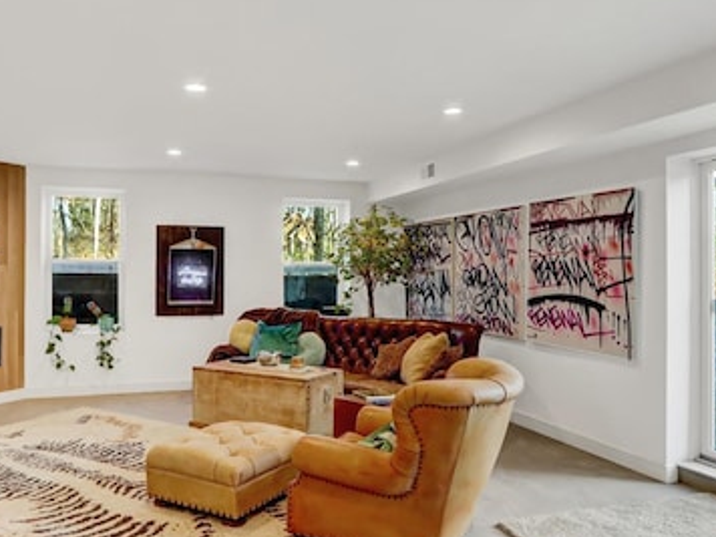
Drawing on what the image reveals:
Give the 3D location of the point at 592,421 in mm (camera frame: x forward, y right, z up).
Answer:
(4697, 1742, -1140)

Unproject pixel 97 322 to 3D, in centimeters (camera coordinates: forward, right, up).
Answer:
(651, -285, -59)

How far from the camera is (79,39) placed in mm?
2899

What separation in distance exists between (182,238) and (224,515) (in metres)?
4.12

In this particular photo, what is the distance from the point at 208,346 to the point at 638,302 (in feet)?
14.9

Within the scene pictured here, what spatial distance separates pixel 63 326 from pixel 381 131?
13.0 ft

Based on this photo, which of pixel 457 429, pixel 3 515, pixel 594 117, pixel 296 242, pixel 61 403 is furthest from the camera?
pixel 296 242

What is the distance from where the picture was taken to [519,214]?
5.44m

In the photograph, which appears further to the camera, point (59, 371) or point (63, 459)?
point (59, 371)

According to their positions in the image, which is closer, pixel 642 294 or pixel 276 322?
pixel 642 294

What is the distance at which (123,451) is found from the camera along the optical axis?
443 cm

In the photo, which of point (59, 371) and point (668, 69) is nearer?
point (668, 69)

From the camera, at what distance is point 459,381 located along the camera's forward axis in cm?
275

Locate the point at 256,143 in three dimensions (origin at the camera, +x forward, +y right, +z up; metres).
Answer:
(5.34, -0.91, 1.11)

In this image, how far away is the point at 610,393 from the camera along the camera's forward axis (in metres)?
4.54

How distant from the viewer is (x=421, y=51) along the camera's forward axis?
3.14m

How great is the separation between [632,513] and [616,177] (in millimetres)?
2269

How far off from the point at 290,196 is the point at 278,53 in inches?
164

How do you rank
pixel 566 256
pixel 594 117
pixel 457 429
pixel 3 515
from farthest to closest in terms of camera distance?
pixel 566 256 > pixel 594 117 > pixel 3 515 > pixel 457 429

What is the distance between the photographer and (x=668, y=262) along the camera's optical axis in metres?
4.10

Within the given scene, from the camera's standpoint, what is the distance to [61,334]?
6346 mm

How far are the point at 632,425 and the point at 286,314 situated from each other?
3.22 m

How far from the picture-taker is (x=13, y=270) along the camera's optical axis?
20.2 ft
